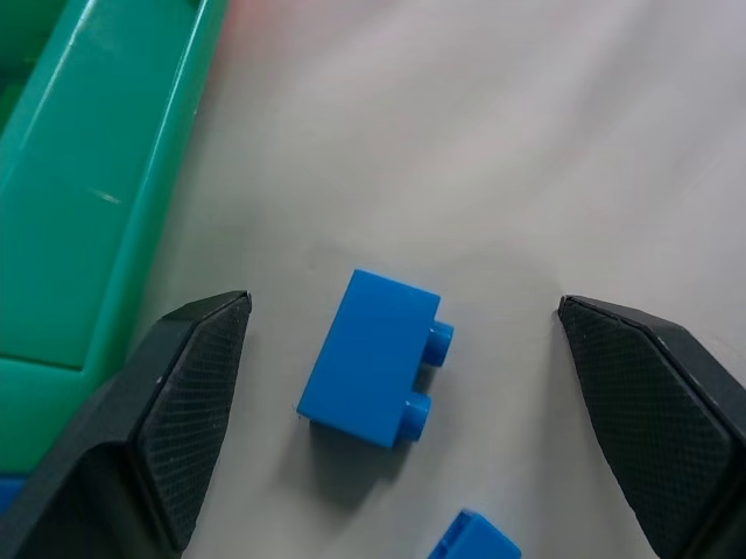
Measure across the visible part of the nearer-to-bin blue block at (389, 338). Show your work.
True size ≈ 3.1 cm
Opposite edges: (353, 435), (410, 285)
Size in pixels = √((410 - 353)² + (435 - 285)²) = 160 px
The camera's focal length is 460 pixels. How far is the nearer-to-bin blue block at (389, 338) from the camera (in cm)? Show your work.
Depth = focal length · true size / size in pixels = 460 · 3.1 / 160 = 8.9 cm
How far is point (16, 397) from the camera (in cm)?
6.8
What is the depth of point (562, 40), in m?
0.14
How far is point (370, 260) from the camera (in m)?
0.11
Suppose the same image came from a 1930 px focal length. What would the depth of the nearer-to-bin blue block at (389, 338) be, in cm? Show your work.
Depth = focal length · true size / size in pixels = 1930 · 3.1 / 160 = 37.4 cm
